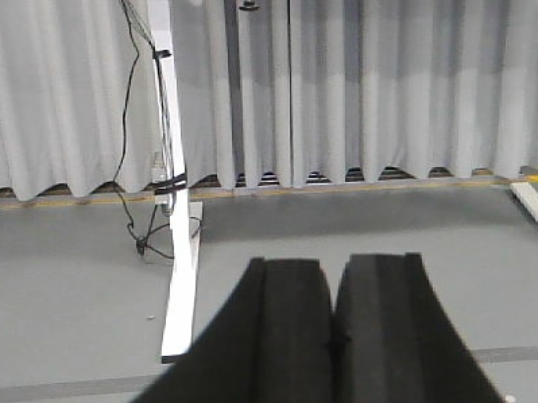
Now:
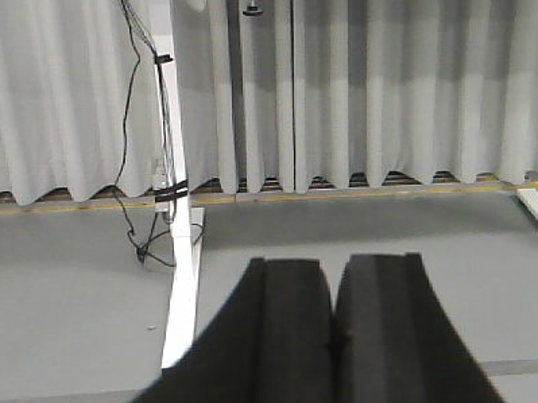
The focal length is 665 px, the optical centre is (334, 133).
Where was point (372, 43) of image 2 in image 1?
[368, 39]
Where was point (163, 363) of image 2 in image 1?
[163, 351]
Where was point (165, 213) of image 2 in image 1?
[164, 205]
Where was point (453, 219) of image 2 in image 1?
[448, 212]
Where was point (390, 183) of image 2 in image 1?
[386, 178]
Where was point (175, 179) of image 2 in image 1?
[174, 173]
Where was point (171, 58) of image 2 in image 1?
[170, 54]
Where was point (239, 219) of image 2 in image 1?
[237, 213]
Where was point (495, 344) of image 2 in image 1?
[488, 332]
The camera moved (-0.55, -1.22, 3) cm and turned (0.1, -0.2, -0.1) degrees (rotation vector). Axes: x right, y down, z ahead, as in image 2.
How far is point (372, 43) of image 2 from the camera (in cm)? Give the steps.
In image 1: (368, 39)
Lens distortion: small
With the camera's turn undone = (368, 39) rotated by (-0.1, 0.2, 0.1) degrees = (370, 40)
Disparity in y = 40 - 43 = -3 px, too small to triangulate
Depth by eye ≈ 194.7 cm
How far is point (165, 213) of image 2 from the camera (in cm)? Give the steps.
In image 1: (164, 205)
Lens distortion: small
With the camera's turn undone = (164, 205) rotated by (-0.1, 0.2, 0.1) degrees = (166, 206)
Disparity in y = 206 - 213 = -7 px, too small to triangulate
Depth by eye ≈ 160.5 cm
